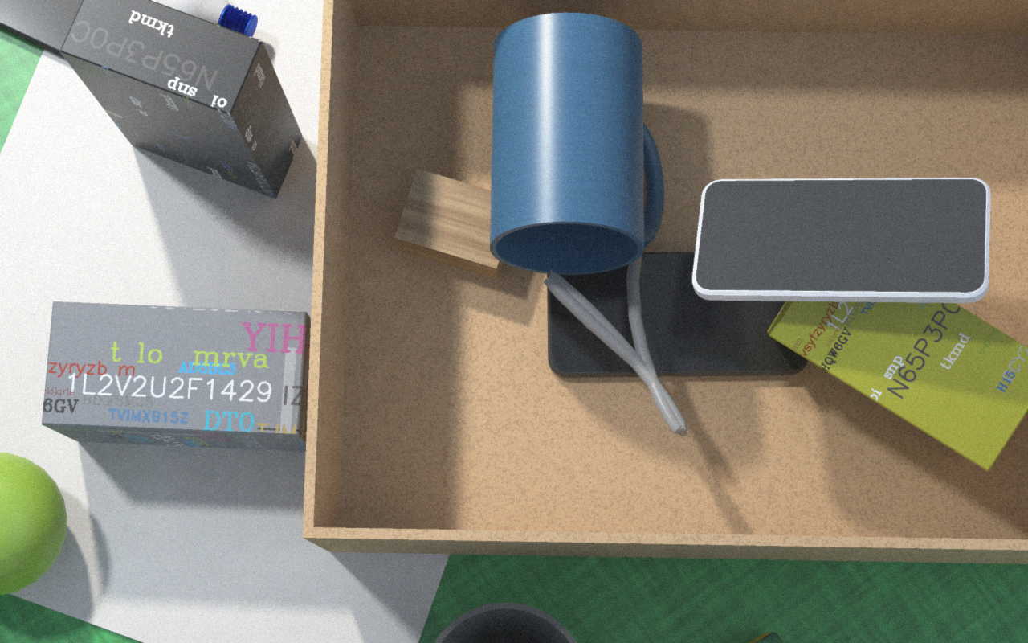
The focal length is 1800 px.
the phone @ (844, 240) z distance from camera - 87.8 centimeters
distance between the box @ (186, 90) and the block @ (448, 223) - 17.7 centimeters
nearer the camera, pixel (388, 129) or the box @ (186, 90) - the box @ (186, 90)
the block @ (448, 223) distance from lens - 96.3 centimeters
